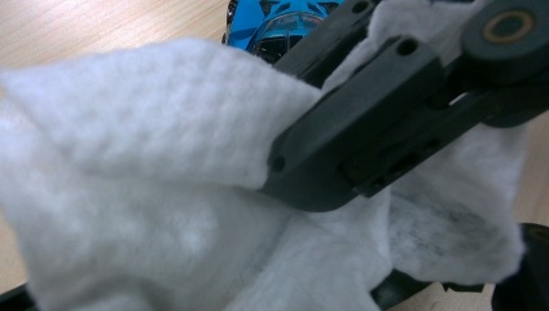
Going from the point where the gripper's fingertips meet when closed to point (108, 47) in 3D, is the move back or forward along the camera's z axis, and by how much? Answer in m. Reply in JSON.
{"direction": "forward", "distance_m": 0.036}

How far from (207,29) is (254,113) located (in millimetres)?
138

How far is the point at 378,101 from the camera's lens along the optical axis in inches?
1.49

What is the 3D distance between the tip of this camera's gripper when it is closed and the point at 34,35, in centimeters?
16.6

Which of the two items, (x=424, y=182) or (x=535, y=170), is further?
(x=535, y=170)

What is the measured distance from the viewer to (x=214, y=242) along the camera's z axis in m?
0.046

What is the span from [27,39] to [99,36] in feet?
0.124

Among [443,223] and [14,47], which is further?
[14,47]

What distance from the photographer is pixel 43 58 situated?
14.6 cm

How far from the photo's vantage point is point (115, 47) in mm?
150

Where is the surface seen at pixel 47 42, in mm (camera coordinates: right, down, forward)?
(-124, -62, 152)

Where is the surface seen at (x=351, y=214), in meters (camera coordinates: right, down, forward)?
(0.015, 0.012, 0.055)

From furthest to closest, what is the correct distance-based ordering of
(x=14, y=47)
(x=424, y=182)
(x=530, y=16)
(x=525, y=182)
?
(x=14, y=47) → (x=525, y=182) → (x=424, y=182) → (x=530, y=16)

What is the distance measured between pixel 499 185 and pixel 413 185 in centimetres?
1.3

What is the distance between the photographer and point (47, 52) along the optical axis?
0.148 m

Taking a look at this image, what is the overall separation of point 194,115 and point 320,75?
27mm

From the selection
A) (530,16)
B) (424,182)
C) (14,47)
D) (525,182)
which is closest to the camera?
(530,16)

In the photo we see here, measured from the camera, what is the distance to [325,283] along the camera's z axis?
5.1 cm

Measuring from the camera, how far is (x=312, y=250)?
5.4cm

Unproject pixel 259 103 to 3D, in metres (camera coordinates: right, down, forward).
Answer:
(-0.002, -0.008, 0.041)

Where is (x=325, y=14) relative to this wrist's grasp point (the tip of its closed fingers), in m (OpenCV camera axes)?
(0.014, -0.072, 0.015)

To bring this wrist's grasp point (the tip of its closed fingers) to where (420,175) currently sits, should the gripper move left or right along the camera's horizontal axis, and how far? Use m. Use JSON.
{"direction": "right", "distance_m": 0.018}

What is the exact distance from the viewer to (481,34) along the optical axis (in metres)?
0.034

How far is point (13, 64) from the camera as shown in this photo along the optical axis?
143mm

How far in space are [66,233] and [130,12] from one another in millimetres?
172

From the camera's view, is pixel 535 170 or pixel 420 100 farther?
pixel 535 170

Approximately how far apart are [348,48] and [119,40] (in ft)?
0.486
